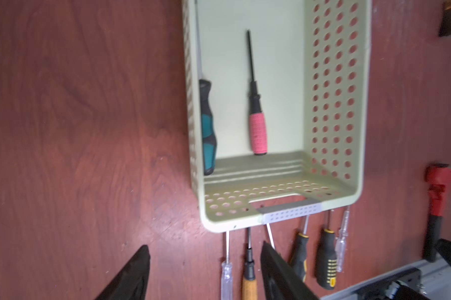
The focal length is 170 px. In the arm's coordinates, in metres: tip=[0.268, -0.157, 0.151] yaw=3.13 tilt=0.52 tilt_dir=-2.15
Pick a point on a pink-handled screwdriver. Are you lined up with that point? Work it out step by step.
Pink-handled screwdriver: pixel (256, 117)
Where the gripper would land: (178, 187)
Offset right in the picture ≈ 0.104 m
Offset up in the picture ≈ 0.090 m
Picture right, in the arm's axes = (cos(yaw), sin(yaw)) = (cos(3.13), sin(3.13)) = (-1.000, 0.012)
Picture up, in the arm's axes = (-sin(yaw), cos(yaw)) = (-0.012, -1.000)
Move = offset right · picture right + offset up · picture up = 0.104 · (-1.000, 0.012) + 0.090 · (-0.012, -1.000) = (-0.105, -0.089) m
Target = tip + move = (0.268, -0.157) + (-0.105, -0.089) = (0.163, -0.246) m
Distance to move = √((-0.105)² + (-0.089)²) = 0.138 m
Lined up (within 0.02 m)? 0.138 ≥ 0.02, so no
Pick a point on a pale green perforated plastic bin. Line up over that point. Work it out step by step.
Pale green perforated plastic bin: pixel (311, 36)
Where the gripper would land: (178, 187)
Offset right in the picture ≈ 0.198 m
Offset up in the picture ≈ 0.206 m
Picture right, in the arm's axes = (cos(yaw), sin(yaw)) = (cos(3.13), sin(3.13)) = (-1.000, 0.012)
Picture up, in the arm's axes = (-sin(yaw), cos(yaw)) = (-0.012, -1.000)
Move = offset right · picture right + offset up · picture up = 0.198 · (-1.000, 0.012) + 0.206 · (-0.012, -1.000) = (-0.200, -0.204) m
Target = tip + move = (0.268, -0.157) + (-0.200, -0.204) = (0.068, -0.361) m
Distance to move = √((-0.200)² + (-0.204)²) = 0.286 m
Lined up before moving (within 0.02 m)? 0.286 ≥ 0.02, so no
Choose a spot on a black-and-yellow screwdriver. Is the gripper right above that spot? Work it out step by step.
Black-and-yellow screwdriver: pixel (298, 264)
Where the gripper would land: (178, 187)
Offset right in the picture ≈ 0.190 m
Offset up in the picture ≈ -0.127 m
Picture right, in the arm's axes = (cos(yaw), sin(yaw)) = (cos(3.13), sin(3.13)) = (-1.000, 0.012)
Picture up, in the arm's axes = (-sin(yaw), cos(yaw)) = (-0.012, -1.000)
Move = offset right · picture right + offset up · picture up = 0.190 · (-1.000, 0.012) + (-0.127) · (-0.012, -1.000) = (-0.188, 0.129) m
Target = tip + move = (0.268, -0.157) + (-0.188, 0.129) = (0.080, -0.028) m
Distance to move = √((-0.188)² + 0.129²) = 0.228 m
Lined up (within 0.02 m)? 0.228 ≥ 0.02, so no
